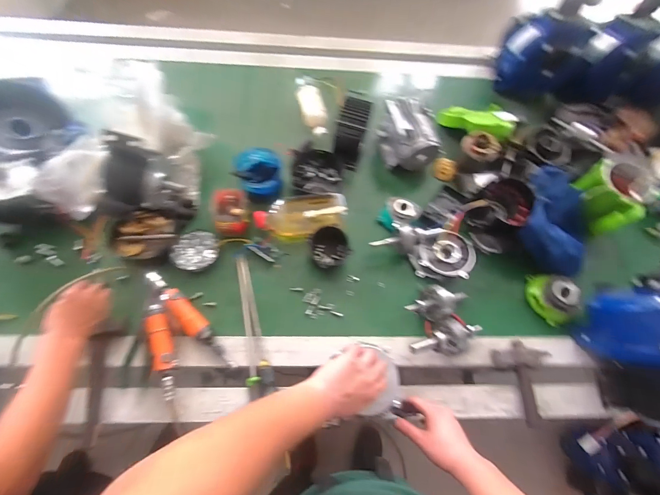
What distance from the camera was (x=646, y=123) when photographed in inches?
38.00

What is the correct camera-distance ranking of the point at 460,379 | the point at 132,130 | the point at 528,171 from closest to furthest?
the point at 132,130 → the point at 528,171 → the point at 460,379

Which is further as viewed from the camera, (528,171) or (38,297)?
(528,171)

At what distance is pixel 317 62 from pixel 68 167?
2.991ft

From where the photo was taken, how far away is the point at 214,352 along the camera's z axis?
67.3 centimetres

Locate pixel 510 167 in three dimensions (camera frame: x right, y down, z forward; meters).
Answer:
(0.519, -0.230, 0.906)

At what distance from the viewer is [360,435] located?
1.259 metres

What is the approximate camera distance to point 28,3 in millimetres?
1491

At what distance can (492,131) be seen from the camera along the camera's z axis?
0.866 m

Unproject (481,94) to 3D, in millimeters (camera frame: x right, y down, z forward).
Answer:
(529, -537, 1105)

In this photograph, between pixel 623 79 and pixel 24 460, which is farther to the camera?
pixel 623 79

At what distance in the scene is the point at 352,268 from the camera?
2.507ft

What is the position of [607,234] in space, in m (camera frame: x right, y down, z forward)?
(0.687, -0.032, 0.782)

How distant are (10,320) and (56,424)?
14.74 inches

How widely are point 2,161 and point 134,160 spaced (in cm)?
29.1

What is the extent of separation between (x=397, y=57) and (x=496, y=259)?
2.714 feet

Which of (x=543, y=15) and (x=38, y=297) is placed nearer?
(x=38, y=297)

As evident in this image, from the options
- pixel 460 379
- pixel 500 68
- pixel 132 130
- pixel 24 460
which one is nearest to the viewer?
pixel 24 460

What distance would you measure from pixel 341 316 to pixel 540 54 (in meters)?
0.929

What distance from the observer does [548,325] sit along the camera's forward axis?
76.7 cm

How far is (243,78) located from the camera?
0.926m

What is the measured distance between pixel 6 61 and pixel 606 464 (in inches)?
101.06

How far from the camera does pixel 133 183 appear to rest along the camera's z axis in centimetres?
68.3
